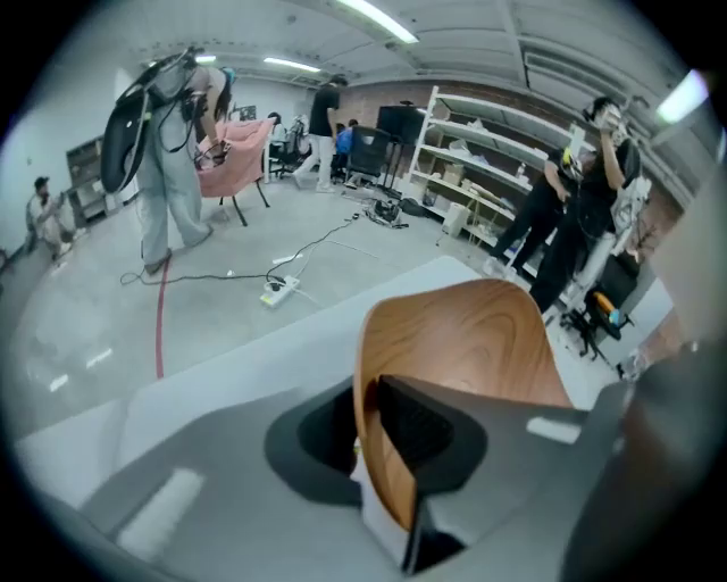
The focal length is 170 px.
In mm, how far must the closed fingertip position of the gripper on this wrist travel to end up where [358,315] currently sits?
105

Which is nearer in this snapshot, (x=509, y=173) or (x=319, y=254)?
(x=319, y=254)

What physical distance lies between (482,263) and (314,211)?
1.868 meters

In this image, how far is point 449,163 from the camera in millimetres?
2366

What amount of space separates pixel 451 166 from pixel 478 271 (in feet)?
5.263

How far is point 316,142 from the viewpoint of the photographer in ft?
6.123

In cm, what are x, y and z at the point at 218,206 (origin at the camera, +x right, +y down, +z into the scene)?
(-152.7, -85.8, 130.6)

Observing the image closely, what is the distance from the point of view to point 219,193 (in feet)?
2.963

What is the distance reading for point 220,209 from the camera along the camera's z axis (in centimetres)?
125.4

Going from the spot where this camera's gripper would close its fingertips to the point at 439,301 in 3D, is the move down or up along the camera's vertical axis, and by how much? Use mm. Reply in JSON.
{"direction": "up", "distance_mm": 42}

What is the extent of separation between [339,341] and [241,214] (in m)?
1.453

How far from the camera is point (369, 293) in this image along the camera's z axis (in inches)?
9.59

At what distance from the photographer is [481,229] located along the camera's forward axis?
207.4cm

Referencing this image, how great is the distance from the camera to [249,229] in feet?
3.609

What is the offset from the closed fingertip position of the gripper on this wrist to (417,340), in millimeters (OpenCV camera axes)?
(37, -7, 43)

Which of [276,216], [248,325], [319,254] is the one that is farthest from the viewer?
[276,216]

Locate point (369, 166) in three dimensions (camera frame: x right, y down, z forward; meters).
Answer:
(0.010, -1.613, 1.942)

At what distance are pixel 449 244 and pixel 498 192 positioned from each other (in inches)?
55.25

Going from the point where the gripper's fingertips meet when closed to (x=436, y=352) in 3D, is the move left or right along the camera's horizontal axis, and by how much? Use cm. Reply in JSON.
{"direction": "right", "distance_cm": 6.0}

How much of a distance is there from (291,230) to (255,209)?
1.975ft

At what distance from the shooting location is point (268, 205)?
1.463m

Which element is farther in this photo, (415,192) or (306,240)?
(415,192)

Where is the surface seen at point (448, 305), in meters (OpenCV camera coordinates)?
(0.080, 0.015, 0.164)

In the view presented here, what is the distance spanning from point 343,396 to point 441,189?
10.754 ft

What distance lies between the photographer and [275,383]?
12.9 cm

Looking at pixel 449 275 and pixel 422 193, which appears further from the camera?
pixel 422 193

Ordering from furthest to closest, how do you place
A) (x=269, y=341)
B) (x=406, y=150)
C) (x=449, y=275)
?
(x=406, y=150), (x=449, y=275), (x=269, y=341)
